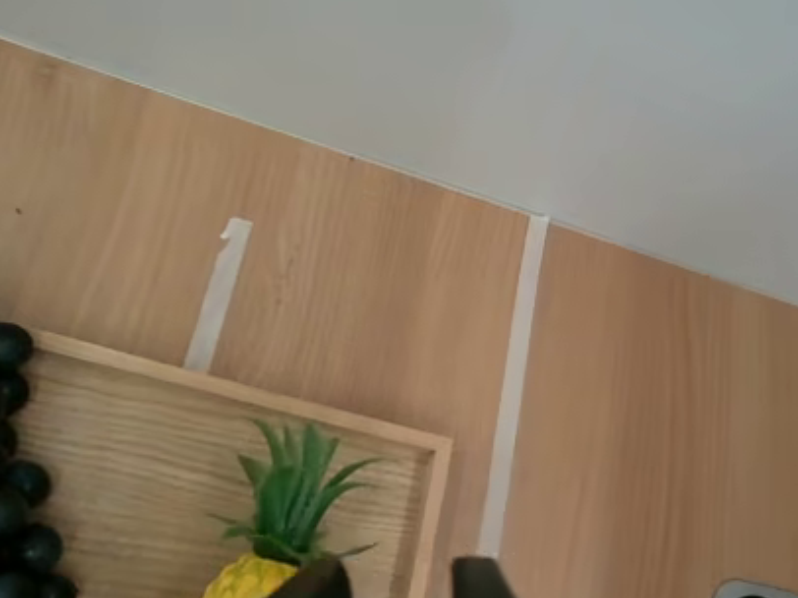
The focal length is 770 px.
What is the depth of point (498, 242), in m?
0.451
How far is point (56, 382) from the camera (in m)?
0.346
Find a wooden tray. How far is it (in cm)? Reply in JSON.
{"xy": [136, 439], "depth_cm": 35.2}
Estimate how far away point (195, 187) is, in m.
0.400
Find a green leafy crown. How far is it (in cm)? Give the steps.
Pixel: (293, 490)
Endpoints: (287, 561), (316, 430)
Span in the image = sqrt((316 - 287)^2 + (561 - 430)^2) = 134 px
Real span: about 5.5 cm
Depth = focal length * real span / span in the image = 770 * 5.5 / 134 = 31.6 cm
